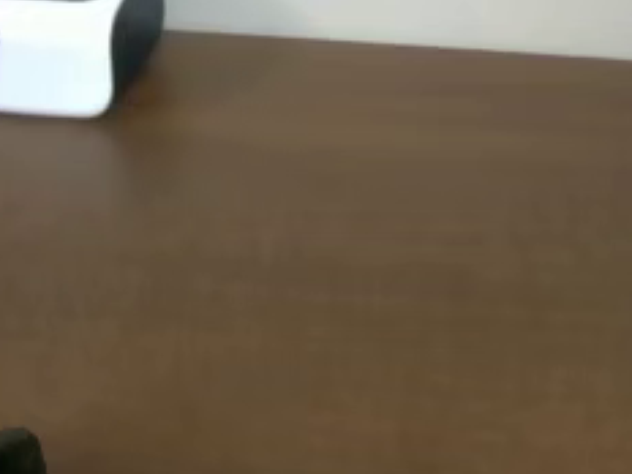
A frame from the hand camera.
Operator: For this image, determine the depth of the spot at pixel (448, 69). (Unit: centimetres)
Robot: 58.7 centimetres.
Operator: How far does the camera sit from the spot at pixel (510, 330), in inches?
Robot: 14.5 inches.
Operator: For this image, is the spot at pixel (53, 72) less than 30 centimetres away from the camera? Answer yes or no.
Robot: No.
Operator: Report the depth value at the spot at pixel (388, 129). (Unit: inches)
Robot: 20.4 inches.
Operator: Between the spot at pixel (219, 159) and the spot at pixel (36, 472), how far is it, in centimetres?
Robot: 40.1 centimetres.
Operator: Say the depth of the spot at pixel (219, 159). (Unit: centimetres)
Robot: 49.7 centimetres.
